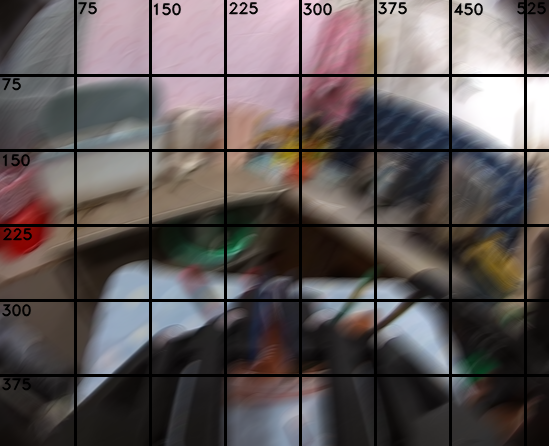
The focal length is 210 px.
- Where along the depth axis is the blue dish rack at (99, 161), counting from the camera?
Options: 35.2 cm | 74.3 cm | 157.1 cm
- 35.2 cm
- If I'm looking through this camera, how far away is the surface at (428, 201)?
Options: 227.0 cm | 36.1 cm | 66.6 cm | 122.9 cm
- 66.6 cm
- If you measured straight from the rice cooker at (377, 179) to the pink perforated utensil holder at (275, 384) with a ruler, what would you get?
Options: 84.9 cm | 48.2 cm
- 84.9 cm
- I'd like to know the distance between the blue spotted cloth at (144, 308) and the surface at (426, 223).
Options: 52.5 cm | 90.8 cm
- 90.8 cm
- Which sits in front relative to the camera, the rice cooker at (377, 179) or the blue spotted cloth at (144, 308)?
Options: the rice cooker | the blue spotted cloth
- the blue spotted cloth
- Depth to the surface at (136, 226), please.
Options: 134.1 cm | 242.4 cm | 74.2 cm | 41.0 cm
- 41.0 cm
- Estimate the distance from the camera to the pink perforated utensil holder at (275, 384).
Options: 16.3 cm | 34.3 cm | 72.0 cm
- 16.3 cm
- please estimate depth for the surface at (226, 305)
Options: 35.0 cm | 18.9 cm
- 35.0 cm
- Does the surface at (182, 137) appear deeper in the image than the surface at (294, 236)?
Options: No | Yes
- No
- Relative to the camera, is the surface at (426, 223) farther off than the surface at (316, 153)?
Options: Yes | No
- No
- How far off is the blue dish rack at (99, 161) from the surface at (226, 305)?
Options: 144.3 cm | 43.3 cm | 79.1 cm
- 43.3 cm
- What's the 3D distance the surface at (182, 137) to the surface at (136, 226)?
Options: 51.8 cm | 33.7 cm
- 33.7 cm
